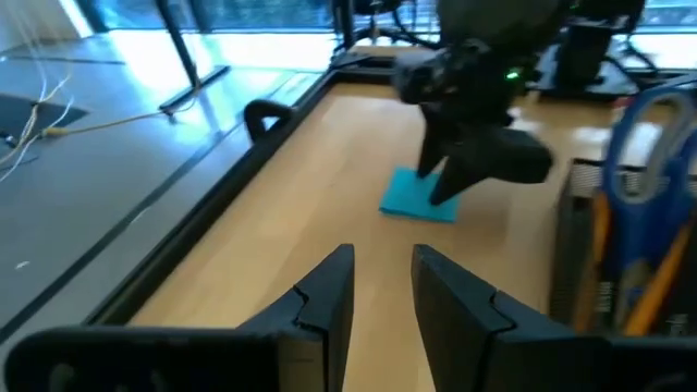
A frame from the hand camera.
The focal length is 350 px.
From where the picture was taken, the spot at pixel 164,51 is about 11.5 feet away.
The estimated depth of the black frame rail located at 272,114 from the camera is 1.6 feet.
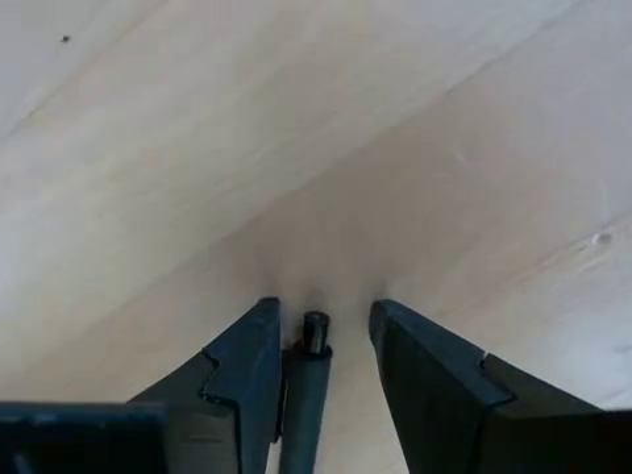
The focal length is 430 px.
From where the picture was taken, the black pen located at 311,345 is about 0.3 feet away.
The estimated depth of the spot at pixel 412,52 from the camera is 0.3 feet.
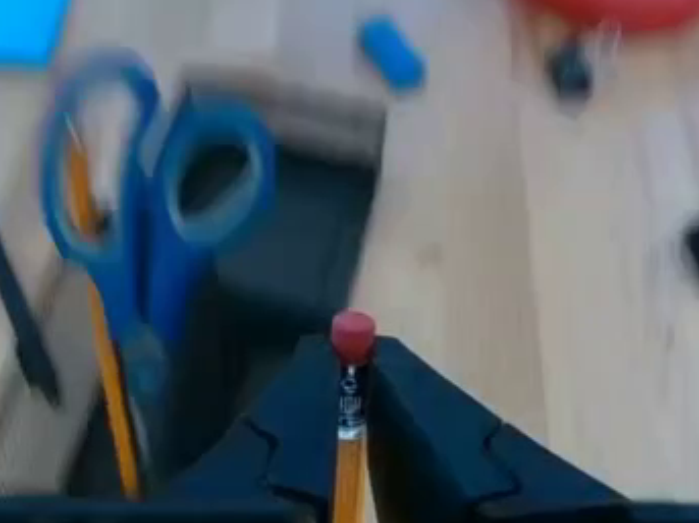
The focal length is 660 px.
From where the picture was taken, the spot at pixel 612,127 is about 1.3 feet away.
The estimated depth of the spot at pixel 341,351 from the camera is 0.3 feet.
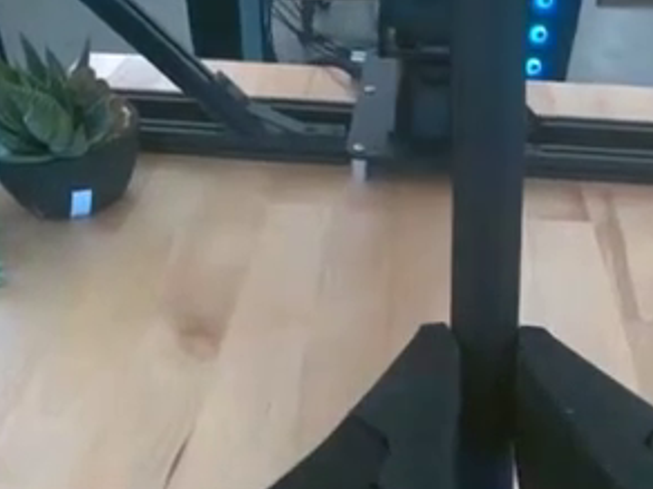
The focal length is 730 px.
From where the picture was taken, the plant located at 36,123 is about 1.5 feet away.
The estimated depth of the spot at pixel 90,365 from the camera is 1.4 feet.
